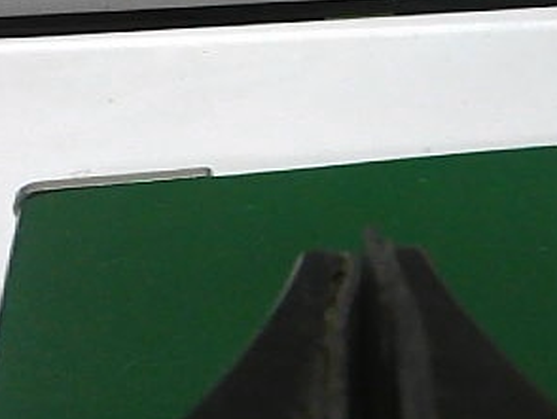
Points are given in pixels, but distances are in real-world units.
distance the point at (29, 264) to the point at (156, 18): 246 mm.
the point at (294, 78) to the point at (69, 330) dist: 233 mm.
farther of the point at (29, 264) and the point at (97, 103): The point at (97, 103).
real distance the point at (97, 103) to the point at (444, 116): 193 mm.
distance camera to the point at (349, 46): 548 mm.
the point at (294, 78) z distance from camera: 532 mm.
less depth (the point at (69, 330) vs the point at (156, 18)): The point at (69, 330).
